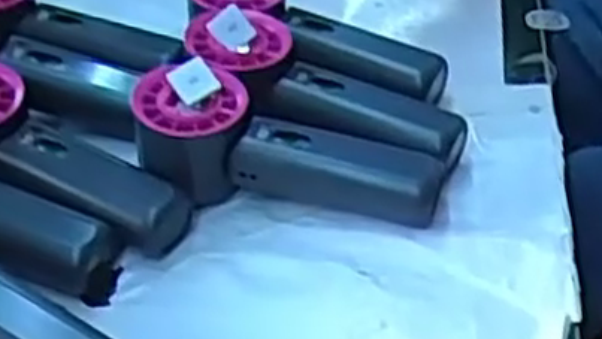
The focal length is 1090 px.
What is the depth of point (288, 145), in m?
0.517
